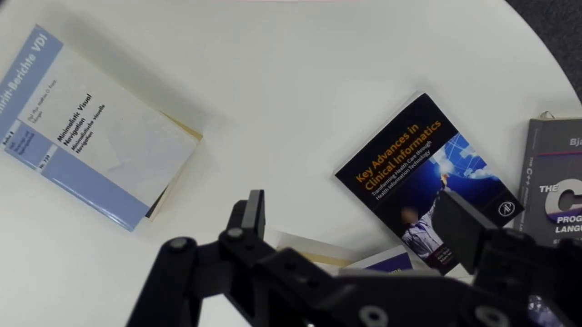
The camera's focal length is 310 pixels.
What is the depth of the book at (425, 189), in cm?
40.7
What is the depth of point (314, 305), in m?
0.076
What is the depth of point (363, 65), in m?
0.390
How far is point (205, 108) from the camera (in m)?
0.393
